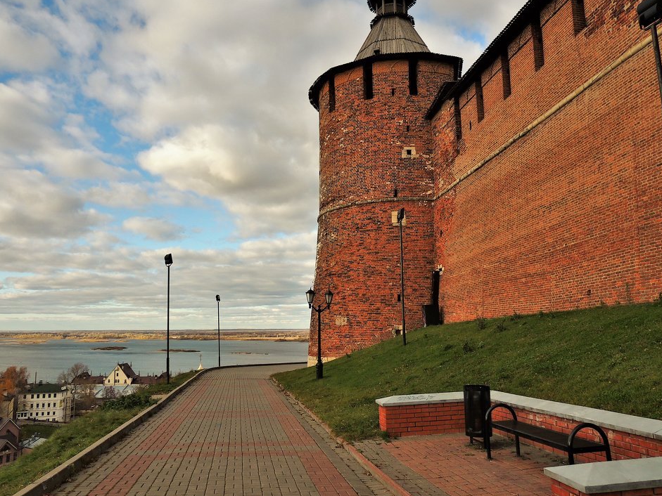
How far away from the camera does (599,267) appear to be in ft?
39.3

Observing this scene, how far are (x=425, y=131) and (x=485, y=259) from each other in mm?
8733

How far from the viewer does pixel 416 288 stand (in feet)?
77.0

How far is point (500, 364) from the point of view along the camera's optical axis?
1038 centimetres

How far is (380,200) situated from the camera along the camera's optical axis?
24.1 meters

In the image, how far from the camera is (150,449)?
26.1 ft

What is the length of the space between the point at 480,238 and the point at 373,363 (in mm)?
6277

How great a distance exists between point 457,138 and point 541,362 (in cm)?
1397

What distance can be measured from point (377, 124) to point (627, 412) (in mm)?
20087

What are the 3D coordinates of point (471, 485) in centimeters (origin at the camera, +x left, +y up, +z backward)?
(-145, -245, -530)

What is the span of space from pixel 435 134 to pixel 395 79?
351cm

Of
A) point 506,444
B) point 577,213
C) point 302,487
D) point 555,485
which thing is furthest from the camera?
point 577,213

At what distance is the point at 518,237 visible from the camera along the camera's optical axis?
52.1 feet

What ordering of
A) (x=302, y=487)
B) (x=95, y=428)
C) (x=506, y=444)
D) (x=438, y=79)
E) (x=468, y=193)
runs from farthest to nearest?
(x=438, y=79)
(x=468, y=193)
(x=95, y=428)
(x=506, y=444)
(x=302, y=487)

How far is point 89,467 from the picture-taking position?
6779mm

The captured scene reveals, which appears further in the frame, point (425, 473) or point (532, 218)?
point (532, 218)

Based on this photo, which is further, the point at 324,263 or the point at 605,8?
the point at 324,263

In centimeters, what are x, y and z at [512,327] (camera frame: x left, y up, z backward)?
(-480, -209, -1358)

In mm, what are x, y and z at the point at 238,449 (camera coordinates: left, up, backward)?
(1415, -3090, -7799)

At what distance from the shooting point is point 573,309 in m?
12.9

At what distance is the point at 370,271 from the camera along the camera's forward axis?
23776 millimetres

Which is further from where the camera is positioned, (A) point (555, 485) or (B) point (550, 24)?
(B) point (550, 24)

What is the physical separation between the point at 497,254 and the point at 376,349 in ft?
18.5
